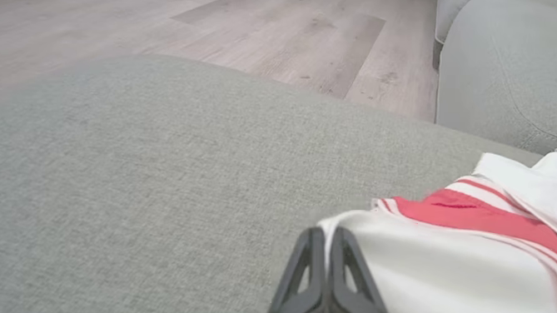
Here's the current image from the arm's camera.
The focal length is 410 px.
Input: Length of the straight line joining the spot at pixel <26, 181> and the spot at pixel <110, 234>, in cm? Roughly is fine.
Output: 6 centimetres
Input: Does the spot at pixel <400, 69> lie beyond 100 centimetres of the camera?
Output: yes
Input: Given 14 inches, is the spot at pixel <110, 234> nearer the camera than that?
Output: yes
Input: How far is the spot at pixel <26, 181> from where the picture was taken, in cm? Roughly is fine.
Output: 21 centimetres
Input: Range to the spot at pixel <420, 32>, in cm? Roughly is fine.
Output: 214 centimetres
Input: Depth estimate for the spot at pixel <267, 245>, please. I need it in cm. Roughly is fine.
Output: 19 centimetres
